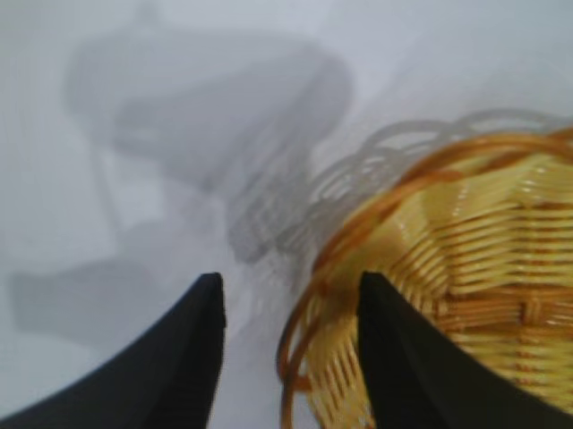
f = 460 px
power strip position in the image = No power strip in view
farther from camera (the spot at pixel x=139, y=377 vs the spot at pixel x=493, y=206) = The spot at pixel x=493, y=206
